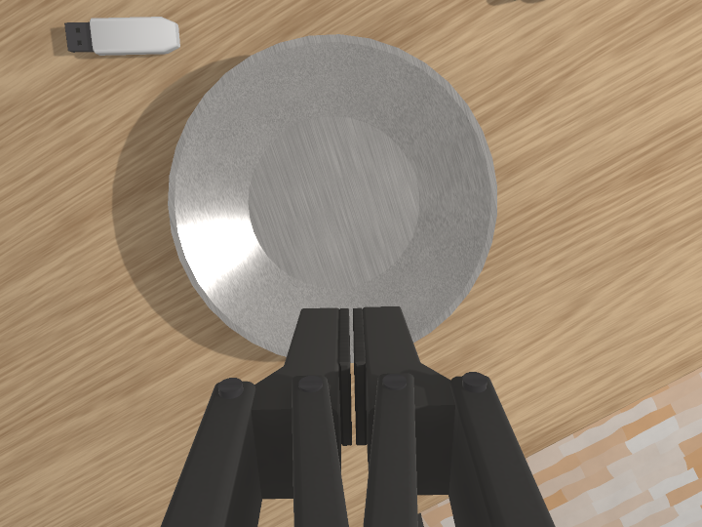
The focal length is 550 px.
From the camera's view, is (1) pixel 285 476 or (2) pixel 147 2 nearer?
(1) pixel 285 476

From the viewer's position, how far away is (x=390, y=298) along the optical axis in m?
0.273

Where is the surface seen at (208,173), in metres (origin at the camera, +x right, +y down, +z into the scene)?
(-0.066, -0.042, 0.253)

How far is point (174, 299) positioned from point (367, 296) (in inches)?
3.89

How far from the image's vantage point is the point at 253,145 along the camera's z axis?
0.848 ft

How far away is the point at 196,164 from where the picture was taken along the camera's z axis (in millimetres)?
248

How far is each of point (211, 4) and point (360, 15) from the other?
6.9cm

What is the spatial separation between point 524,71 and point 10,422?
0.319 metres

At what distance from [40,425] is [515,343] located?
0.844 ft

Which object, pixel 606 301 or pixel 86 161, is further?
pixel 606 301

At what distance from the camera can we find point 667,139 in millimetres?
269

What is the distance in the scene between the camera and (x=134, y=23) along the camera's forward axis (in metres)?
0.244

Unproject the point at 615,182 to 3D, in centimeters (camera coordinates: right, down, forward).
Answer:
(13.2, -4.1, 27.3)

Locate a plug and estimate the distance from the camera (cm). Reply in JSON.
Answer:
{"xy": [123, 36], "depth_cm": 24.5}

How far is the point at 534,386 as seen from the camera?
0.972ft

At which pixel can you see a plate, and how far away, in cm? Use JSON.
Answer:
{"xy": [331, 189], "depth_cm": 26.7}

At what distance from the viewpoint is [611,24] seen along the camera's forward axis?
10.13 inches

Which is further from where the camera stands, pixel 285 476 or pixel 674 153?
pixel 674 153

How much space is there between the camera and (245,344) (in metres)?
0.287
